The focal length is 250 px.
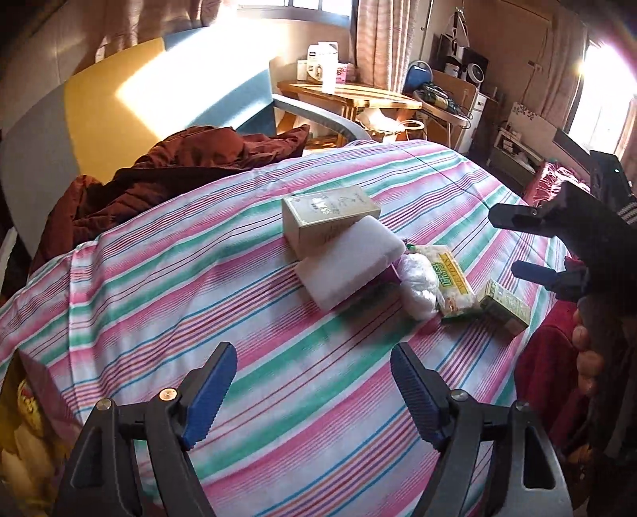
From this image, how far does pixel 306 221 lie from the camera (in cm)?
23.2

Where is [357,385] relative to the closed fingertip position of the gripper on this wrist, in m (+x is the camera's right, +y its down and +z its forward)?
(0.037, 0.055, 0.056)

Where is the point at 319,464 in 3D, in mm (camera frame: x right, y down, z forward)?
(5, 140, 143)

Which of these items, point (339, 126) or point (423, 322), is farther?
point (339, 126)

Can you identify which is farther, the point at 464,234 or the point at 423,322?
the point at 464,234

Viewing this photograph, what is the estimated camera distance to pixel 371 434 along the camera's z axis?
0.160 metres

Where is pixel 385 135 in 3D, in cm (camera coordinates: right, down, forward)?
(31.8, -62.0, 90.5)

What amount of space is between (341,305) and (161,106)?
0.843 metres

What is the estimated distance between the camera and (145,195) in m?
0.359

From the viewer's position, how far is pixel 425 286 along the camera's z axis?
0.211m

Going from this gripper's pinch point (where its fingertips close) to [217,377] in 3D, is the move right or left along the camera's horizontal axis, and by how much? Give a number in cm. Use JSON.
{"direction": "left", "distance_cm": 4.1}

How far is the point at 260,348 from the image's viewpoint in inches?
7.91

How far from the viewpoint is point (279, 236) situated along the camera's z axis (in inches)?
11.22

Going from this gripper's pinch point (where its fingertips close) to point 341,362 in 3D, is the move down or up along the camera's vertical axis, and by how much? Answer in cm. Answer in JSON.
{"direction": "down", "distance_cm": 3.8}

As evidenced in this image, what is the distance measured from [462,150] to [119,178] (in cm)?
243.6

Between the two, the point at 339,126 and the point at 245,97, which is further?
the point at 245,97

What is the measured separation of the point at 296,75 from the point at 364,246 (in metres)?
1.296

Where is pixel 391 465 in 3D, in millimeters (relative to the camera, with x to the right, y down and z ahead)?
(61, 147, 142)

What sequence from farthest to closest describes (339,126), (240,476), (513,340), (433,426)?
1. (339,126)
2. (513,340)
3. (240,476)
4. (433,426)

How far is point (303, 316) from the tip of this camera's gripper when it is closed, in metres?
0.094

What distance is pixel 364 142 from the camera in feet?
1.879

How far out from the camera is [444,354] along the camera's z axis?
0.204m

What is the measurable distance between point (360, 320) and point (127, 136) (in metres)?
0.874

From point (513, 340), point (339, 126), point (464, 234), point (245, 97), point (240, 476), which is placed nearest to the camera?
point (240, 476)

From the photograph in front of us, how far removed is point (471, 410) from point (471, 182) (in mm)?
535

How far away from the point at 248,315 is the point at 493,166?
2.762 metres

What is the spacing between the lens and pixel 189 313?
8.34 inches
